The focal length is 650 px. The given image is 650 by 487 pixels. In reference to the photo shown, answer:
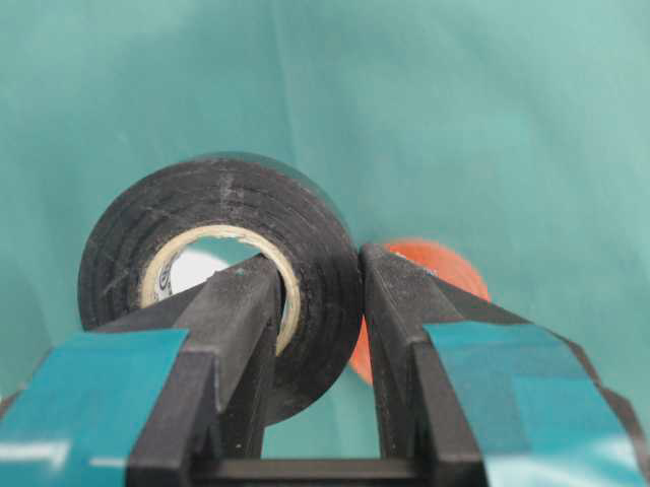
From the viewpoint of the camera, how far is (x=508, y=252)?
0.33m

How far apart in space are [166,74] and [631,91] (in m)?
0.24

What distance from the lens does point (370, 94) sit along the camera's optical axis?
32.6 centimetres

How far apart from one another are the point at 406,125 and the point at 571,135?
0.08 meters

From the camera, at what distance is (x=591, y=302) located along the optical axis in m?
0.33

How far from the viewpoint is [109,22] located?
32.5cm

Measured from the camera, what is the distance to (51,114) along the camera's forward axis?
1.077ft

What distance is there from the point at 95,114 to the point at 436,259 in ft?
0.61

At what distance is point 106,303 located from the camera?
153mm

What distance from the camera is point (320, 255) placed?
15.0cm

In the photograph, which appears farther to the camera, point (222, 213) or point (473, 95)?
point (473, 95)

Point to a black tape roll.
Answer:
[229, 264]

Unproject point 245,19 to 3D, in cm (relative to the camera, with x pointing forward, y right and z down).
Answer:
(32.5, -3.5, -11.0)

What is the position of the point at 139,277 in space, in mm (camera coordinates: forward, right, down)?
(152, -41, 9)

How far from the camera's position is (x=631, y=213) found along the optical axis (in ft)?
1.08

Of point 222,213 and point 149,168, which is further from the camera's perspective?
point 149,168

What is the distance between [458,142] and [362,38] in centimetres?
7.2
